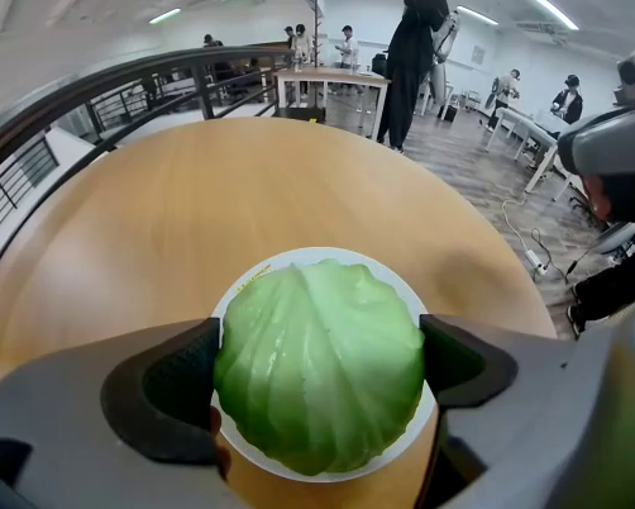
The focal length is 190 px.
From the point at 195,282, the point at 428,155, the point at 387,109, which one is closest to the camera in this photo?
the point at 195,282

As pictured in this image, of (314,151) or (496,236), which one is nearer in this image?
(496,236)

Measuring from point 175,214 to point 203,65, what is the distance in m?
1.11

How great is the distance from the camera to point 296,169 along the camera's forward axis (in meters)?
0.24

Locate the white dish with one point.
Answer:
(248, 281)

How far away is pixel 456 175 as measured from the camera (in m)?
1.68

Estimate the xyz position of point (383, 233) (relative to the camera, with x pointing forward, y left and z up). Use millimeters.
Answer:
(181, -65, 20)

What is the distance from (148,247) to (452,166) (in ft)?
8.52

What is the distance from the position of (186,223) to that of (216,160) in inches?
5.31

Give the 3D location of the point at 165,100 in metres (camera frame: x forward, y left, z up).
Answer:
(2.921, 3.694, 3.477)

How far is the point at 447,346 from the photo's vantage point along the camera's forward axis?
0.07 meters

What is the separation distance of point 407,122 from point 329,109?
195.6 centimetres

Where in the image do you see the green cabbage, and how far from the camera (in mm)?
(315, 334), 70 mm

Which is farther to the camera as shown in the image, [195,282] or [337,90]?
[337,90]

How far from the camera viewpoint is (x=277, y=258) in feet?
0.50

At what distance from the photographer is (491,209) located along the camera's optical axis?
1.38 m

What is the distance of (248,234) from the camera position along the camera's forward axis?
17.5cm

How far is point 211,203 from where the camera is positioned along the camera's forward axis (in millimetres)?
199

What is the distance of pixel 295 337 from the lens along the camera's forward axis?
70 millimetres
